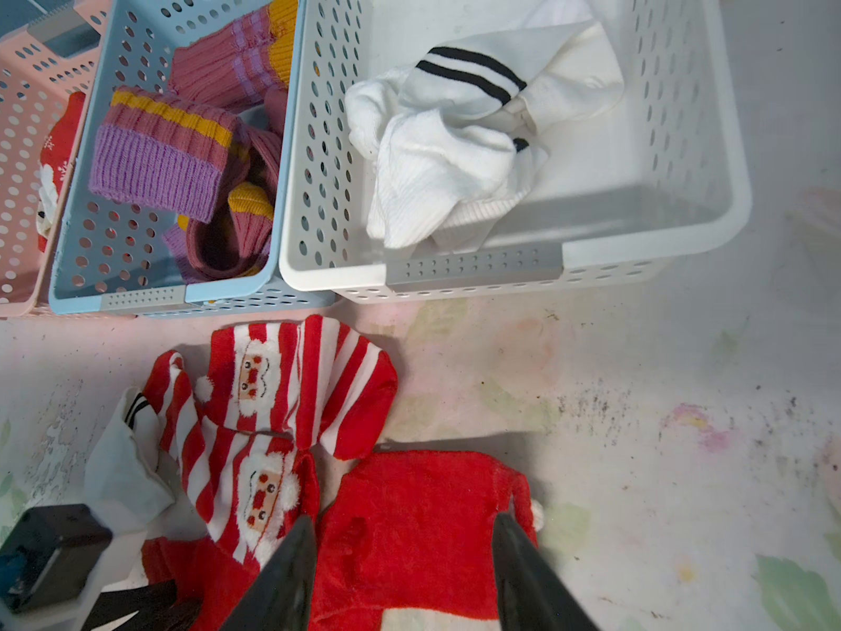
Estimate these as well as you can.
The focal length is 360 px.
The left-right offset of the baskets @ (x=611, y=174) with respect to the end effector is 139 mm right.
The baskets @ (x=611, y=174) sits 230 mm from the camera.
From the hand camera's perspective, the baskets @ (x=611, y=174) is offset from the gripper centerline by 68 mm up.
